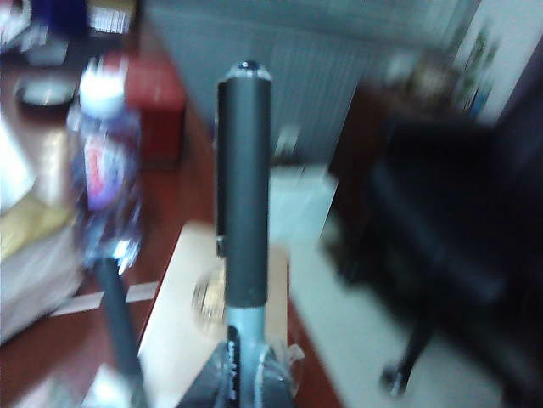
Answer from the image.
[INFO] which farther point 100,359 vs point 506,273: Point 506,273
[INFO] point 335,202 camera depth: 1.640 m
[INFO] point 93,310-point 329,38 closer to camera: Point 93,310
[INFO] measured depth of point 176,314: 0.255 m
